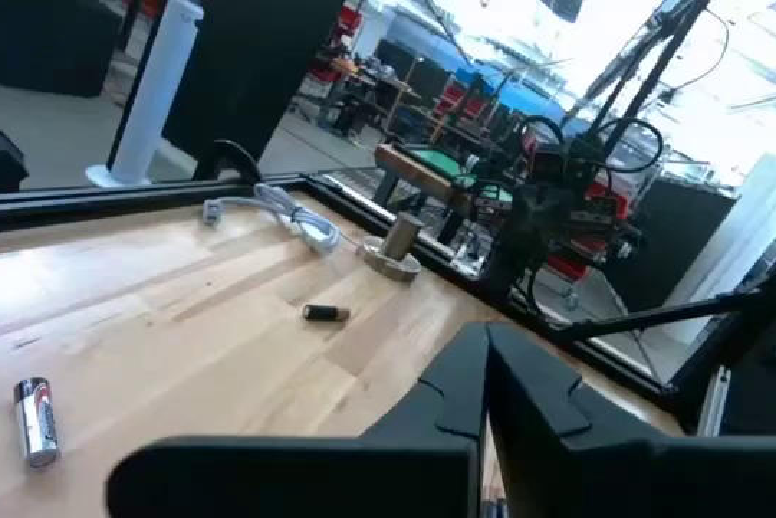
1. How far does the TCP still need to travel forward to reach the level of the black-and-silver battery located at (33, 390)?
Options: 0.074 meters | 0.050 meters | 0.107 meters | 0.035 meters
0.107 meters
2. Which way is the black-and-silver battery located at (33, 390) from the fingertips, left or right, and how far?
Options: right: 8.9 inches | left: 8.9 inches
left: 8.9 inches
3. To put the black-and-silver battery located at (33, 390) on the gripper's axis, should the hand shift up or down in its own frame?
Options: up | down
down
